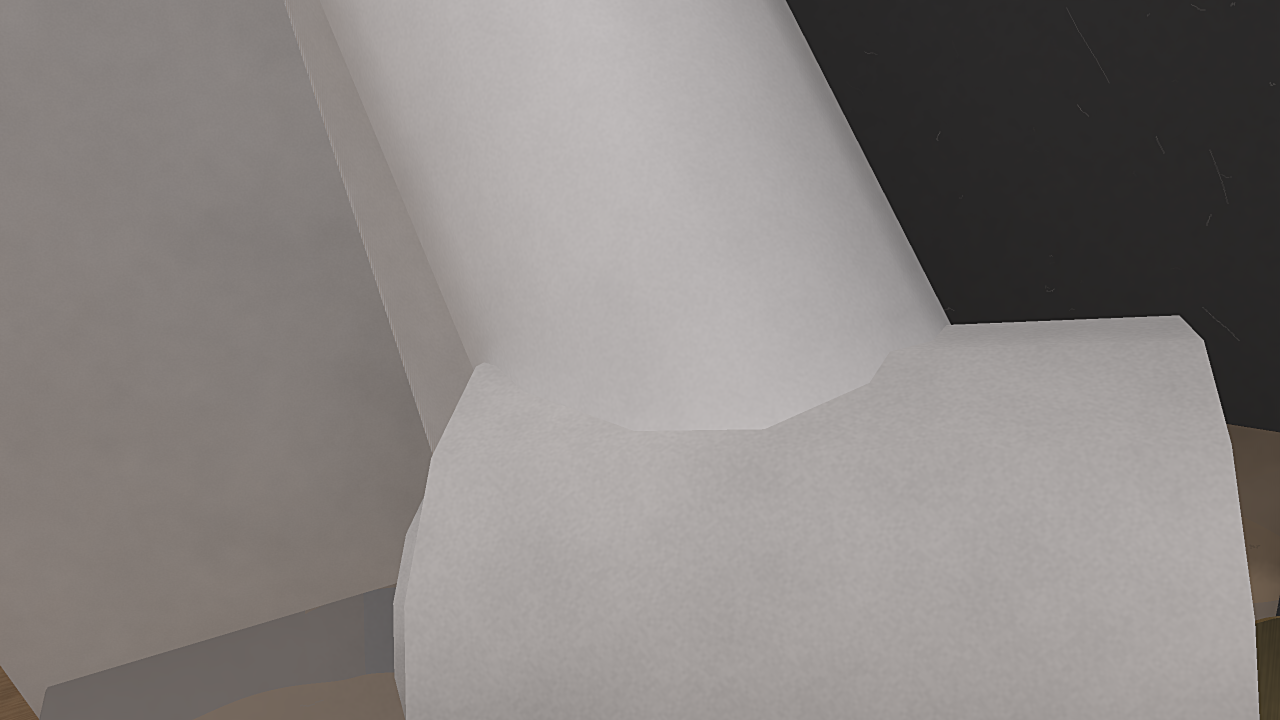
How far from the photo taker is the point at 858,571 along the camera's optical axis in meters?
0.163

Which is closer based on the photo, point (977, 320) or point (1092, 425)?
point (1092, 425)

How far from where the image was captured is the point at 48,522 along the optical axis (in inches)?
20.90

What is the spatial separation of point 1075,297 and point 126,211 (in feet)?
1.126

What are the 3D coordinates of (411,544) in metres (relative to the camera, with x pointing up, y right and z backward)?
(-0.058, -0.072, -0.398)

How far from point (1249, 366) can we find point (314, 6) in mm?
321

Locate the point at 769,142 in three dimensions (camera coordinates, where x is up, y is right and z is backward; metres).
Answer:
(0.033, 0.020, -0.193)

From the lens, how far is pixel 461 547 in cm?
17.9

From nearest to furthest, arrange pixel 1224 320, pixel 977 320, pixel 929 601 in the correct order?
pixel 929 601 → pixel 1224 320 → pixel 977 320

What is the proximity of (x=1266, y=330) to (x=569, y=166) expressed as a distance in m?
0.311

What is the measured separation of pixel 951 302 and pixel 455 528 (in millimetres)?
323

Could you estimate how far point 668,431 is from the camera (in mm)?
181

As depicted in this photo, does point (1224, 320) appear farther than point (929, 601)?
Yes

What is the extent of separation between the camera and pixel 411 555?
39.6 centimetres

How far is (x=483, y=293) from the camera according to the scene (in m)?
0.200

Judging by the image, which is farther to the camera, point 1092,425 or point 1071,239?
point 1071,239

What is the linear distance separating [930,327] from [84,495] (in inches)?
17.17

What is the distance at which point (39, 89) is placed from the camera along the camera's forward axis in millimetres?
436

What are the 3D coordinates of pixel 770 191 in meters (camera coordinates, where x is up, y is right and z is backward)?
(0.025, 0.019, -0.189)

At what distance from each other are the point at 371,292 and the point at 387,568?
14.6 cm

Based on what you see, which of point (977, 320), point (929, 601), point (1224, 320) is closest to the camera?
point (929, 601)

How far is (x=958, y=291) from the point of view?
463 mm

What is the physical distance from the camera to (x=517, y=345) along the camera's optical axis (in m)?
0.196
